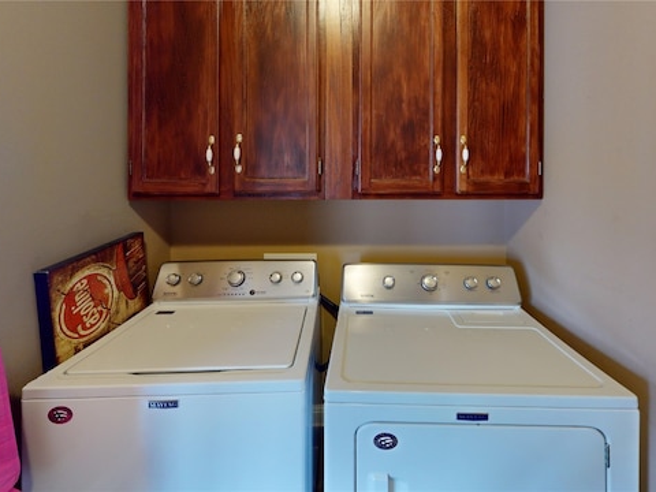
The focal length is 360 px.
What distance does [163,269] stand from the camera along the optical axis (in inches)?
62.5

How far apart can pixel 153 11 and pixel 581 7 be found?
1.51 meters

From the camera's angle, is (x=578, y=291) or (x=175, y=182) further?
(x=175, y=182)

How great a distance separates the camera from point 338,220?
5.89ft

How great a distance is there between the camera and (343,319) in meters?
1.37

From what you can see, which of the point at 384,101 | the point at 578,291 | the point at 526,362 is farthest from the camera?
the point at 384,101

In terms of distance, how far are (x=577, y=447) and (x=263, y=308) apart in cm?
110

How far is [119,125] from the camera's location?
4.66ft

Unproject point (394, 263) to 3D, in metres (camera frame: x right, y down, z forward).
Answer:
(0.33, 0.08, 1.75)

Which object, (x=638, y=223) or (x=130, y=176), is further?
(x=130, y=176)

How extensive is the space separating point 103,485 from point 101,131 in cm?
109

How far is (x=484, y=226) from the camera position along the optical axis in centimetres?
174

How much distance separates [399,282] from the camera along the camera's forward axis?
59.9 inches

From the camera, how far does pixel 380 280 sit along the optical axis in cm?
153

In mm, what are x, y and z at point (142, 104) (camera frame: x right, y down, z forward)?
(-702, -541, 1439)

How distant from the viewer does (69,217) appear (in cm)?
119

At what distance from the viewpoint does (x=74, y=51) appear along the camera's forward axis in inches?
47.1

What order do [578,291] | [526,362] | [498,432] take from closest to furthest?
1. [498,432]
2. [526,362]
3. [578,291]

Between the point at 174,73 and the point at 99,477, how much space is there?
1.32 m

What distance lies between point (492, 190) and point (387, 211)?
0.53m

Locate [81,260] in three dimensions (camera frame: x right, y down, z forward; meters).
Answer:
(-0.78, 0.05, 1.21)

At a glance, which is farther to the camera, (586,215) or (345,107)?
(345,107)

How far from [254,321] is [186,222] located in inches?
30.9
